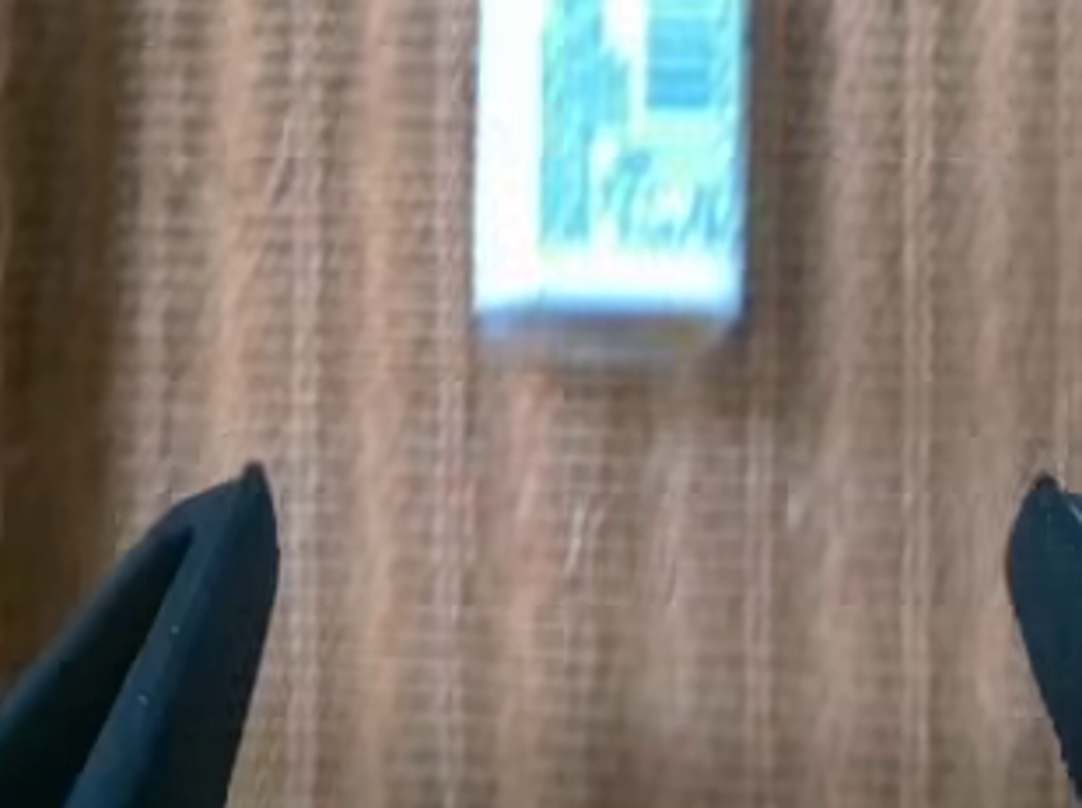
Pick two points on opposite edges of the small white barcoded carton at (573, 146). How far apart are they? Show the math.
Real size ≈ 4.2 cm
Edges: (478, 145), (748, 150)
Size in the image = √((748 - 478)² + (150 - 145)²) = 270 px
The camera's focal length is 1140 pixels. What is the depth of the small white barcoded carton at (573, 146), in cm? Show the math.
Distance = focal length · real size / size in the image = 1140 · 4.2 / 270 = 17.7 cm
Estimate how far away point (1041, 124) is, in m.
0.211
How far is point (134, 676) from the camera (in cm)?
9.7
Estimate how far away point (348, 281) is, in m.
0.223
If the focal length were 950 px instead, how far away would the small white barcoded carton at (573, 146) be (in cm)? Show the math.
Distance = focal length · real size / size in the image = 950 · 4.2 / 270 = 14.8 cm
